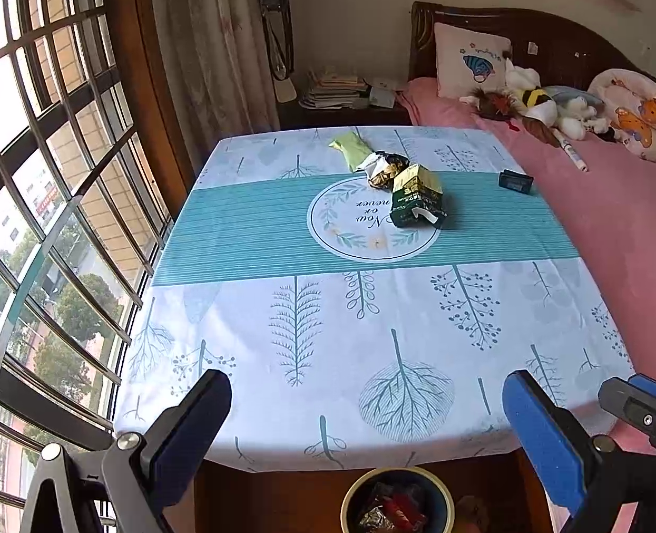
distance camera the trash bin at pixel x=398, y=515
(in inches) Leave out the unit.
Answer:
23.3
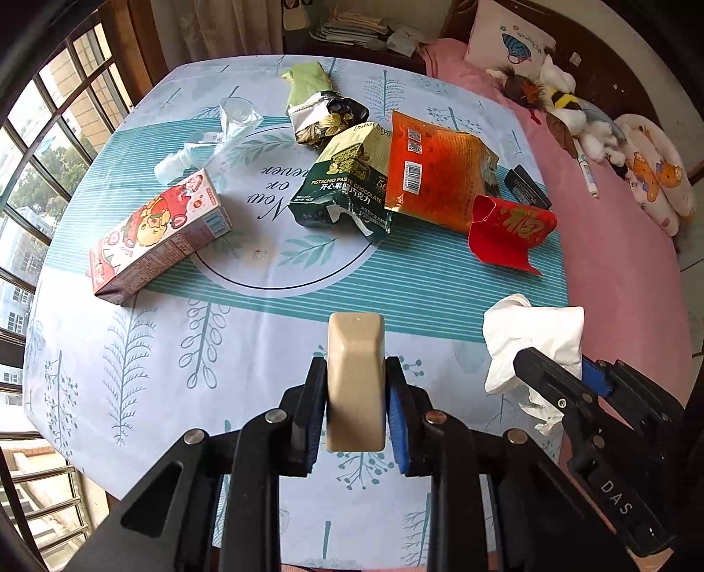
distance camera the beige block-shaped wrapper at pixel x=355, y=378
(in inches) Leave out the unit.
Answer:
3.6
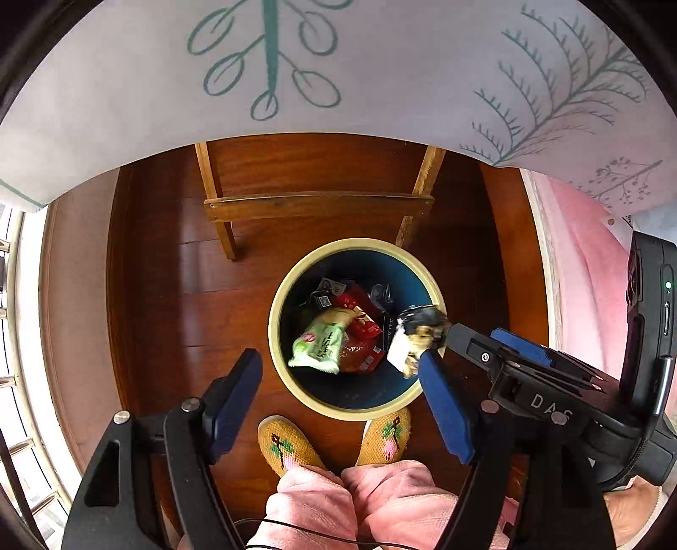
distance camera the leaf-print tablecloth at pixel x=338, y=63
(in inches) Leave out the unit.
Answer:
2.0
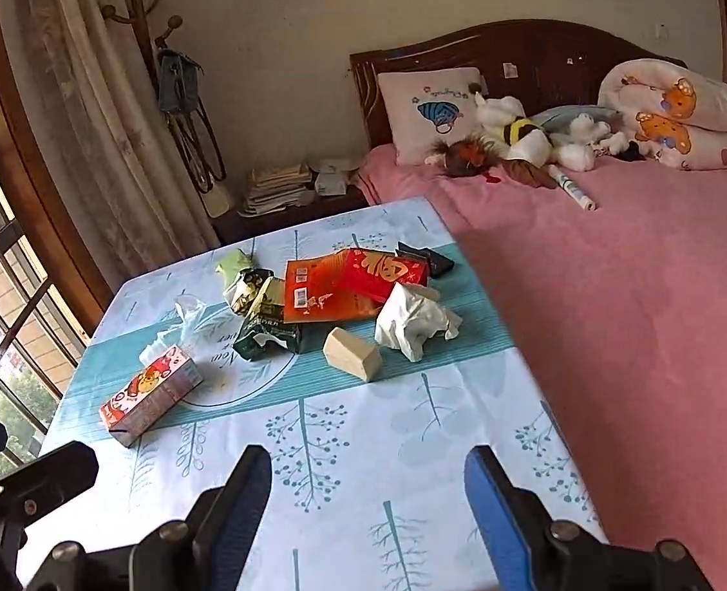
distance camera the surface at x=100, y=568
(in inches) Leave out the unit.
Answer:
2.2
